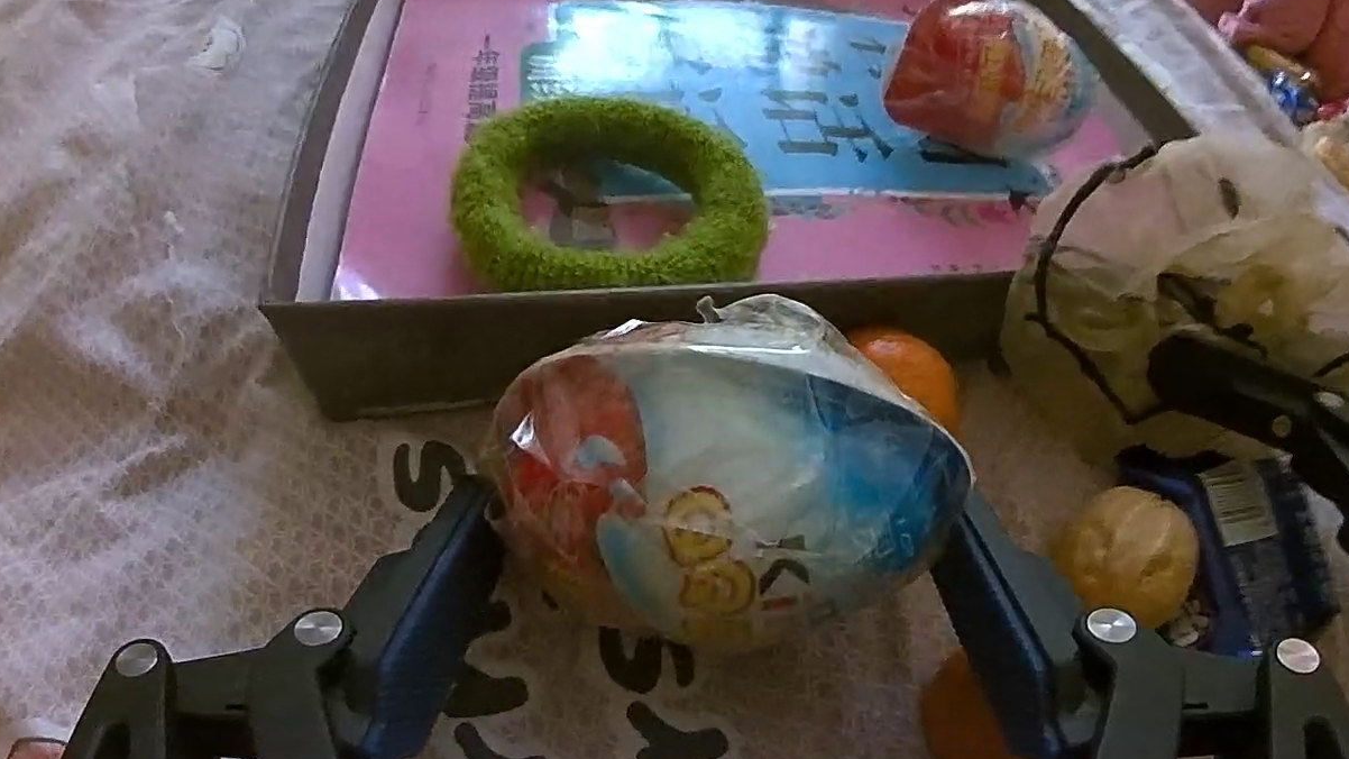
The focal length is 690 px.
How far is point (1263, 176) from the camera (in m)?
0.124
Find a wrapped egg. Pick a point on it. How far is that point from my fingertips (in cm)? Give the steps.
Where the fingertips would meet: at (721, 483), depth ≈ 13.1 cm
Wrapped egg: at (733, 488), depth ≈ 8.0 cm
Forward = object depth − fingertip depth = 8.0 − 13.1 = -5.1 cm
Right of the fingertips ≈ 0.2 cm
Down from the fingertips ≈ -1.3 cm
Distance = √(forward² + right² + down²) = √((-5.1)² + 0.2² + (-1.3)²) = 5.3 cm
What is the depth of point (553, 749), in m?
0.096
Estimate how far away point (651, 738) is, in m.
0.102
